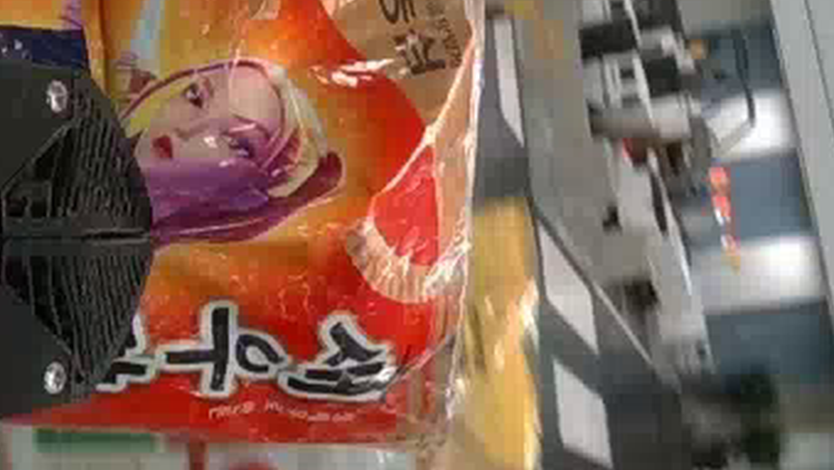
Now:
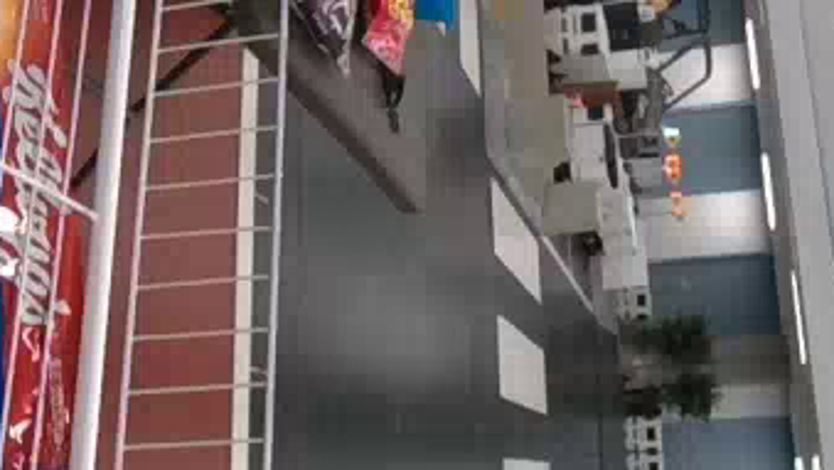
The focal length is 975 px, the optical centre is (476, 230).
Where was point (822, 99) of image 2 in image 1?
out of view
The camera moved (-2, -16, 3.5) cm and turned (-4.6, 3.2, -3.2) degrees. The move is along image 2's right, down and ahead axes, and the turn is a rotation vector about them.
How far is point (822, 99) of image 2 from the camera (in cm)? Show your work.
Match in image 1: out of view, so can't triangulate
Depth by eye ≈ 43.6 cm
